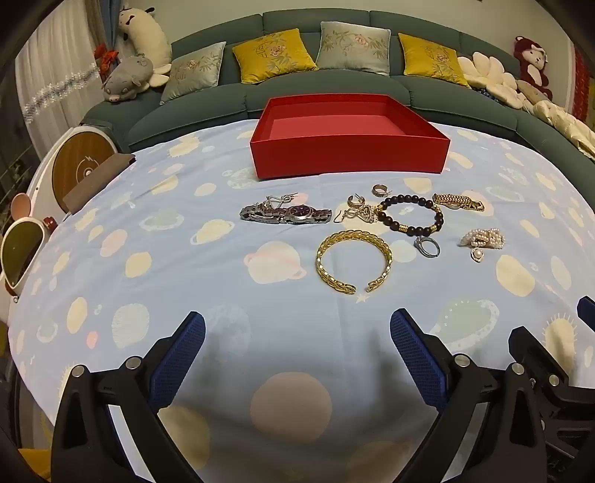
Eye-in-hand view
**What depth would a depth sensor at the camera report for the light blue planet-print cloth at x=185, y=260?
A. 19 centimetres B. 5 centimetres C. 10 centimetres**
A

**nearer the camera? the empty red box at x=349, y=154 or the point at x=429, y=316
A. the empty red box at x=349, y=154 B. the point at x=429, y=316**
B

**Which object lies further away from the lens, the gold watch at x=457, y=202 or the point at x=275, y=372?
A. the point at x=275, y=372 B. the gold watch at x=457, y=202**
B

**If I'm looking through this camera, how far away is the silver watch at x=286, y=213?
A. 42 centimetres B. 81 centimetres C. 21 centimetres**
C

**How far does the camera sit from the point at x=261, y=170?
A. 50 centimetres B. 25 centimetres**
B

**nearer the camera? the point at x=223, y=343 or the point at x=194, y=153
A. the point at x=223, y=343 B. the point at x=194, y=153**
A

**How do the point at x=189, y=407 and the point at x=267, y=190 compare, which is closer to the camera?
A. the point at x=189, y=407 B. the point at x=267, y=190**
A

